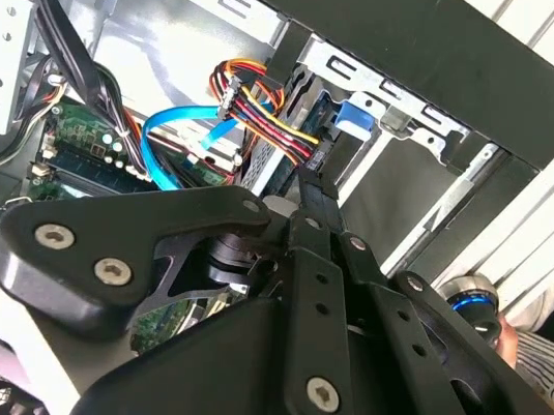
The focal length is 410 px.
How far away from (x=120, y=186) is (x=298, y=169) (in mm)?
224

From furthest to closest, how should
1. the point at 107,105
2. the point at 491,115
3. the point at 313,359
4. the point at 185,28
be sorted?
the point at 185,28, the point at 107,105, the point at 491,115, the point at 313,359

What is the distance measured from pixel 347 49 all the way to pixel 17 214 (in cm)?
12.6

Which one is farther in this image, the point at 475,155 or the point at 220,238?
the point at 475,155

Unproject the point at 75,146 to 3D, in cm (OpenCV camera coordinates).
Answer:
(-16.7, -5.0, 34.1)

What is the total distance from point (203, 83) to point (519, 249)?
36.2cm

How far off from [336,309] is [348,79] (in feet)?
0.363

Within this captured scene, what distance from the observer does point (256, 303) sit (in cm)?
8.6

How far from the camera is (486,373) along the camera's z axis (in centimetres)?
9.3

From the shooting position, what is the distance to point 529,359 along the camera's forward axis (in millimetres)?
701

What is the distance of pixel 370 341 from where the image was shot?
0.298 feet

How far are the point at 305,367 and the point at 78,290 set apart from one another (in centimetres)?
3.8

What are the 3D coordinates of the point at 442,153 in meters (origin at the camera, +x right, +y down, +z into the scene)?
(0.078, -0.025, 0.193)

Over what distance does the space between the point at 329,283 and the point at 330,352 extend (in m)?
0.022

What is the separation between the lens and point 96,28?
0.832 ft

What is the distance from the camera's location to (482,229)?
0.199m

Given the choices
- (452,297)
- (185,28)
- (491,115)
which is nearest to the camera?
(491,115)

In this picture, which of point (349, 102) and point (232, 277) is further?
point (349, 102)

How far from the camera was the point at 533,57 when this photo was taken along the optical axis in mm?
158

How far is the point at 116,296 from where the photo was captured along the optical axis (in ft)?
0.221

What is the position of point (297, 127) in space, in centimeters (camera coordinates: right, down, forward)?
(1.0, -3.8, 19.8)

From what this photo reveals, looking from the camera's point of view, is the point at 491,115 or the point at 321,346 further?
the point at 491,115

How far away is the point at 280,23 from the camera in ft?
0.508
